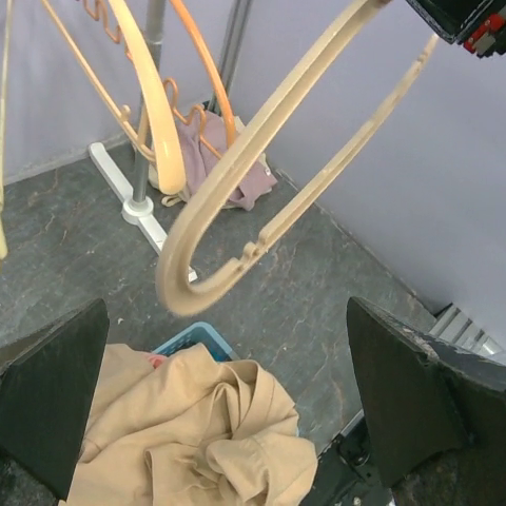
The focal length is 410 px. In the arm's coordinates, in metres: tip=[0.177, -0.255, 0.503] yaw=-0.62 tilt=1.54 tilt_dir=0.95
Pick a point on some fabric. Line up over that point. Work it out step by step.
Fabric: at (196, 429)
Going straight down, the gripper lands at: (154, 466)
Error right in the image ≈ 0.040 m
Error up in the image ≈ 0.039 m
Image right, in the arm's axes = (cos(yaw), sin(yaw)) = (cos(-0.62), sin(-0.62)) = (0.814, -0.581)
Image up, in the arm's axes = (-sin(yaw), cos(yaw)) = (0.581, 0.814)
Move = error right × image right + error up × image up = 0.040 × (0.814, -0.581) + 0.039 × (0.581, 0.814) = (0.055, 0.009) m
New position = tip + move = (0.177, -0.255) + (0.055, 0.009) = (0.232, -0.246) m
Distance to move = √(0.055² + 0.009²) = 0.056 m
Already lined up (within 0.02 m)? 0.056 ≥ 0.02, so no
